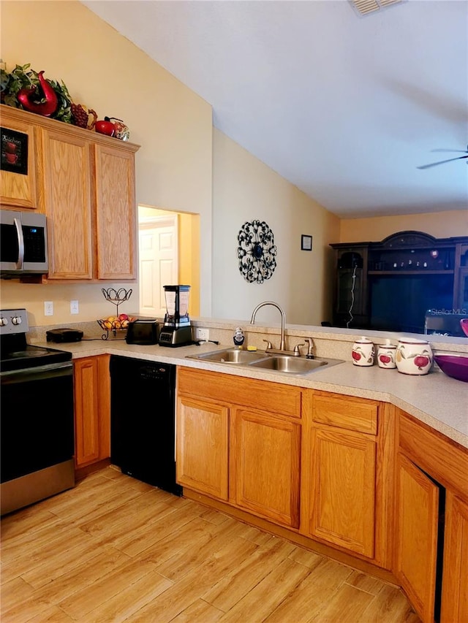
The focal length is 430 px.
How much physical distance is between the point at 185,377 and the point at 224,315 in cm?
260

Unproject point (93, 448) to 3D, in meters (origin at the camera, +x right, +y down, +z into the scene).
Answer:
(-0.96, 0.93, 2.96)

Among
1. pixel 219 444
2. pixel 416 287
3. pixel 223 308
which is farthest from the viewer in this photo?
pixel 416 287

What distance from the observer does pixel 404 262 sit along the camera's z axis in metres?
6.48

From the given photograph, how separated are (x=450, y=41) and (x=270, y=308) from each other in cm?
352

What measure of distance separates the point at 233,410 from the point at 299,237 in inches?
176

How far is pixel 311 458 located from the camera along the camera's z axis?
6.86 feet

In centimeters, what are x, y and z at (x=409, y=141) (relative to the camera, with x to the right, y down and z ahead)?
(179, -174, 442)

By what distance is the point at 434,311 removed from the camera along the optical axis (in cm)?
591

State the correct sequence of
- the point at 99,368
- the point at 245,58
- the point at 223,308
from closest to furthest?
1. the point at 99,368
2. the point at 245,58
3. the point at 223,308

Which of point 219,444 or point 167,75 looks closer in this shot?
point 219,444

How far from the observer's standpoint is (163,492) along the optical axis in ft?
9.07

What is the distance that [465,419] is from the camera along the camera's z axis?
1.49 metres

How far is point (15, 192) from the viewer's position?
8.64 feet

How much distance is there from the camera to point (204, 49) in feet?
12.1

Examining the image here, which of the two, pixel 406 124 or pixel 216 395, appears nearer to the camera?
pixel 216 395

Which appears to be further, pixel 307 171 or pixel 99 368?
pixel 307 171

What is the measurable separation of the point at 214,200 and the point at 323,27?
2.18 meters

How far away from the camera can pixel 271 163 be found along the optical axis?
5.64 m

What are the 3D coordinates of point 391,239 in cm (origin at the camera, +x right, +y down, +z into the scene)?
(237, -108, 652)

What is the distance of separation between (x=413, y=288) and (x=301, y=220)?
195cm

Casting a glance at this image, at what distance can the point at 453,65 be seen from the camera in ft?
10.6

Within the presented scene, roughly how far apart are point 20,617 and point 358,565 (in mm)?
1478
